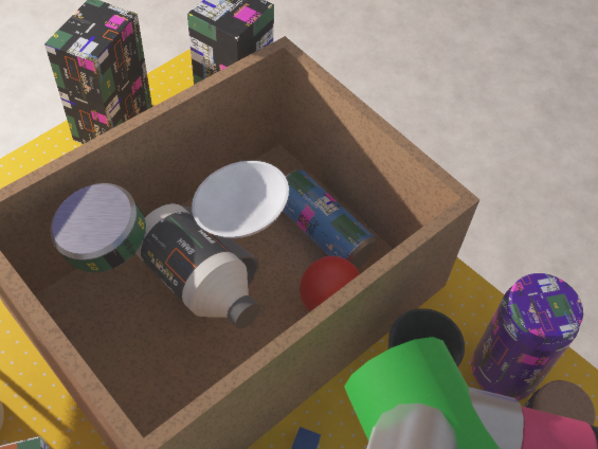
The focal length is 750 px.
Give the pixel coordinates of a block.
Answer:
[305, 443]

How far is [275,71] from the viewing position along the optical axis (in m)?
0.876

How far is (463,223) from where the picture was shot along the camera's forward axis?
76.0 cm

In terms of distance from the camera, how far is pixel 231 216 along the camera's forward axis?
782 mm

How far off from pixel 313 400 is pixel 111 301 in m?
0.251

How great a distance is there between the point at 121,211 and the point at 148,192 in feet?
0.480

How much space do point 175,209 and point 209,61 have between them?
219 mm

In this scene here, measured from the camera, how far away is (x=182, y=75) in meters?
1.059

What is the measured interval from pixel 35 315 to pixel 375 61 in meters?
1.482

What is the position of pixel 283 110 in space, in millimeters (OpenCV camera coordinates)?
(-20, -141, 936)

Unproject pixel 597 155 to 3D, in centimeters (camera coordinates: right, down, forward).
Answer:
(73.3, -17.0, 183.0)

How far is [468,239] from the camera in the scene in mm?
1668

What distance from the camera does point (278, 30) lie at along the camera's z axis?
6.660ft

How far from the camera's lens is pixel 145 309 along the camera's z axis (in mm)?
845

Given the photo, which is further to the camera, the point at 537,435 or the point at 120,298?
the point at 120,298

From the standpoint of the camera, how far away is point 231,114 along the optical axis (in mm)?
874

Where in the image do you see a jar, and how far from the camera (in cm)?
(527, 336), 69.3 cm

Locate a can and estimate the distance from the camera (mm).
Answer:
[98, 228], 716 mm
